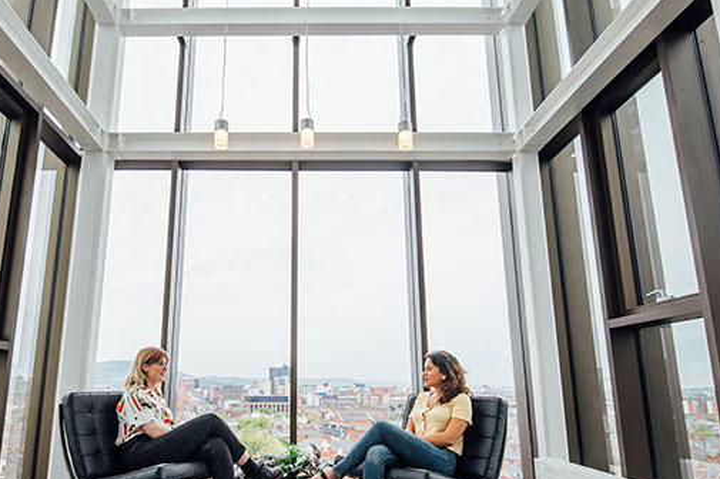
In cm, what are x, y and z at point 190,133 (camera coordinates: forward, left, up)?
(416, 152, 93)

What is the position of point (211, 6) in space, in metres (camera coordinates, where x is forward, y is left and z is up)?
(4.52, 1.41, 2.16)

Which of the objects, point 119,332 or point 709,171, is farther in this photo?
point 119,332

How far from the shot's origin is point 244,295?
4143 mm

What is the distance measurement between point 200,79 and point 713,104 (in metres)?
3.92

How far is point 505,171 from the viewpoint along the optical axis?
15.2 feet

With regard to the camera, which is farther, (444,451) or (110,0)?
(110,0)

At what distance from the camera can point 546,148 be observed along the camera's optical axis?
4.27m

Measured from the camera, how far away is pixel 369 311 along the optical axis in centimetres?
423

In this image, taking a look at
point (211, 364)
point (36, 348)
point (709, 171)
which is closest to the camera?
point (709, 171)

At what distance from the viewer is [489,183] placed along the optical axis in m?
4.64

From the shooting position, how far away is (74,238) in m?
3.69

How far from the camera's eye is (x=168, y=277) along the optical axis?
155 inches

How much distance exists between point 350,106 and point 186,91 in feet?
5.13

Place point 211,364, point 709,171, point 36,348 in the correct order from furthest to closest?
point 211,364 > point 36,348 > point 709,171

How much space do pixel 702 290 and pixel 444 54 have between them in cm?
322

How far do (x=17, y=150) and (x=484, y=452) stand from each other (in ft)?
12.1

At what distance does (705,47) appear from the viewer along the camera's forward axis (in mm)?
2835

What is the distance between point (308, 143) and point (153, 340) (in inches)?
82.1

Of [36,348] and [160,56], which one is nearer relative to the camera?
[36,348]

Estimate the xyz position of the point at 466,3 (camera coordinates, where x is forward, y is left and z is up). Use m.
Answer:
(5.13, -1.00, 2.30)

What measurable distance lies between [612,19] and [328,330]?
9.76ft

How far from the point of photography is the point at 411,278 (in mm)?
4326
